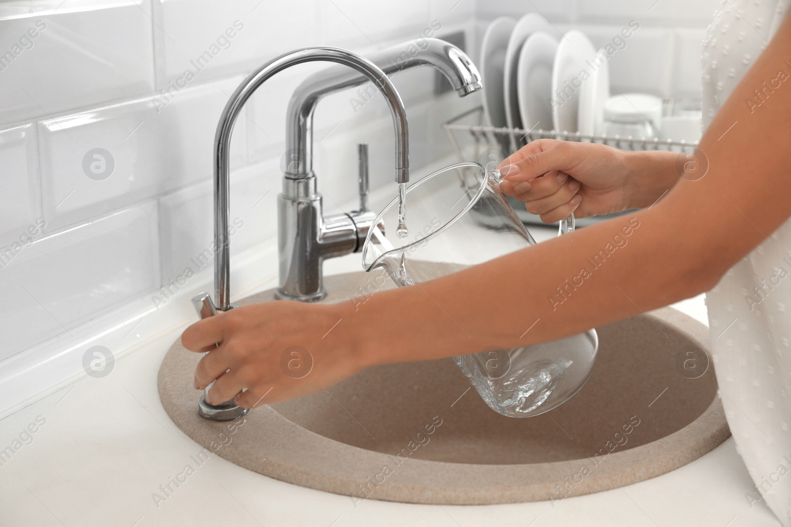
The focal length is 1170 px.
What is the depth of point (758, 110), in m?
0.792
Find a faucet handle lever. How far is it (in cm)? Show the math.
Pixel: (363, 175)
Endpoints: (362, 143), (364, 212)
Span in the image = √((364 − 362)² + (212 − 143)²) = 69 px
Actual span ≈ 7.2 cm
Distance from the camera = focal length × actual span / span in the image = 1170 × 7.2 / 69 = 122.1 cm
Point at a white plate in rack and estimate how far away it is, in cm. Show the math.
Pixel: (513, 62)
Endpoints: (508, 127), (530, 13)
Span in the image = √((530 − 508)² + (127 − 13)²) = 116 px
Actual span ≈ 14.5 cm
Distance from the camera = focal length × actual span / span in the image = 1170 × 14.5 / 116 = 146.2 cm
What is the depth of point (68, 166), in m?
1.035
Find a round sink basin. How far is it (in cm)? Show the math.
Pixel: (471, 438)
Endpoints: (187, 434), (721, 410)
Span in the image = √((721 − 187)² + (434 − 410)²) = 535 px
Actual span ≈ 53.3 cm
Distance from the camera = focal length × actual span / span in the image = 1170 × 53.3 / 535 = 116.6 cm
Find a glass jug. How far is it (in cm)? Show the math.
Pixel: (457, 245)
Endpoints: (417, 183), (554, 406)
Span in the image = √((554 − 417)² + (406 − 183)²) = 262 px
Actual span ≈ 21.6 cm
Distance from the camera = focal length × actual span / span in the image = 1170 × 21.6 / 262 = 96.5 cm
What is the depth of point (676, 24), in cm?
159.0
